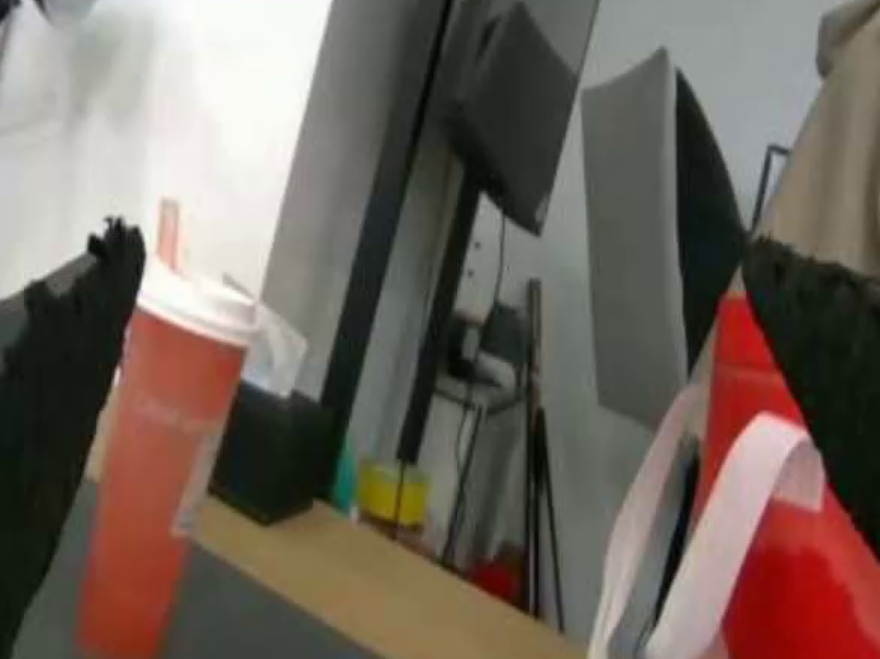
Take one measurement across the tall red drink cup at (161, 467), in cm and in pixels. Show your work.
Actual span ≈ 6.6 cm
Edge pixels: (105, 450), (208, 481)
Span in the image = √((208 - 105)² + (481 - 450)²) = 108 px
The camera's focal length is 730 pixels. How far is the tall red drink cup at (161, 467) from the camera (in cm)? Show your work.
Depth = focal length × actual span / span in the image = 730 × 6.6 / 108 = 44.6 cm
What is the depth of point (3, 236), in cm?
109.1
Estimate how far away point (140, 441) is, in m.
0.444
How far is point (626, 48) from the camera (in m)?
2.788
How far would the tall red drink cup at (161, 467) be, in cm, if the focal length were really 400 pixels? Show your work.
Depth = focal length × actual span / span in the image = 400 × 6.6 / 108 = 24.4 cm
